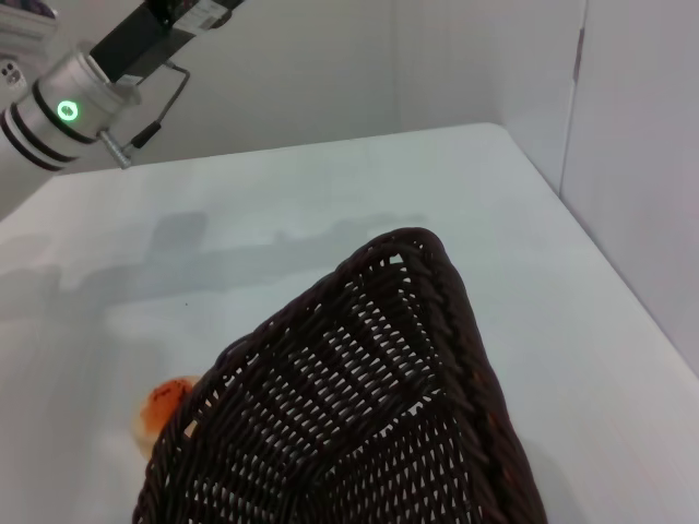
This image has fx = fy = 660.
Question: Range to pixel (134, 252), in centimetres? No need to be exact.
Answer: 67 centimeters.

Question: Guess how far pixel (584, 342) is from the lens. Use centimetres. No need to be exact.
Answer: 52 centimeters.

Question: How distant is pixel (359, 202) from pixel (584, 342), in centimetres? No need to be exact.
Answer: 29 centimeters.

Question: Which is nearest the camera out of pixel (359, 202) and pixel (558, 293)?
Answer: Pixel (558, 293).

Question: In terms of distance to the camera, which is greater: pixel (635, 475) or pixel (103, 336)?
Answer: Pixel (103, 336).

Question: How far is pixel (161, 236) from me, looking through this camera, in centimetres? No need to be exact.
Answer: 69 centimeters.

Question: How far is pixel (161, 236) from pixel (103, 336), in centimetres? No need to be exact.
Answer: 15 centimeters.

